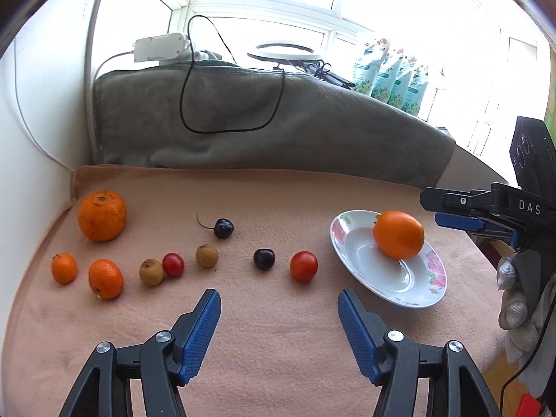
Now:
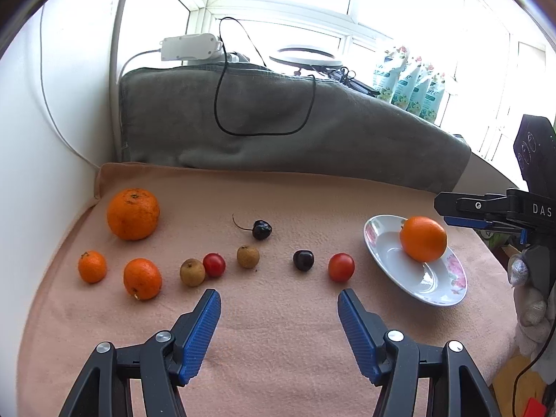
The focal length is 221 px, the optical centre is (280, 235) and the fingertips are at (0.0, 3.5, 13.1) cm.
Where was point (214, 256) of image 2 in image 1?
[173, 255]
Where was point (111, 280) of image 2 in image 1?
[80, 280]
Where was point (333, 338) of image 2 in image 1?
[289, 341]
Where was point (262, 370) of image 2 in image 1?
[213, 371]
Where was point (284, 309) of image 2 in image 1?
[240, 309]
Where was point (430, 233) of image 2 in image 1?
[406, 228]
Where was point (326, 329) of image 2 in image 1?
[283, 332]
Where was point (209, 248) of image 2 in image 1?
[171, 247]
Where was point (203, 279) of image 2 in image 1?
[162, 279]
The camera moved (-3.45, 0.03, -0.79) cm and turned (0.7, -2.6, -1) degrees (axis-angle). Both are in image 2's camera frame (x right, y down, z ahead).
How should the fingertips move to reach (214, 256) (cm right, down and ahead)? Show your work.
Match in image 1: (173, 255)
Lens distortion: too large to triangulate
Depth ~ 22.4 cm
Right of the camera = (x - centre x) * depth / focal length = (214 - 280) * 22.4 / 221 = -6.7 cm
Down from the camera = (y - centre y) * depth / focal length = (256 - 235) * 22.4 / 221 = 2.1 cm
Offset = (right, down, depth) - fingertips = (-6.7, 2.1, 22.4) - (0.0, 3.5, 13.1) = (-6.7, -1.4, 9.3) cm
Between the fingers? no
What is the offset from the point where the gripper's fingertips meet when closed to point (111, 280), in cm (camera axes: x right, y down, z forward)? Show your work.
Match in image 1: (80, 280)
Lens distortion: too large to triangulate
Depth ~ 18.7 cm
Right of the camera ~ -18.5 cm
Down from the camera ~ 4.9 cm
Offset = (right, down, depth) - fingertips = (-18.5, 4.9, 18.7) - (0.0, 3.5, 13.1) = (-18.5, 1.4, 5.6) cm
Between the fingers? no
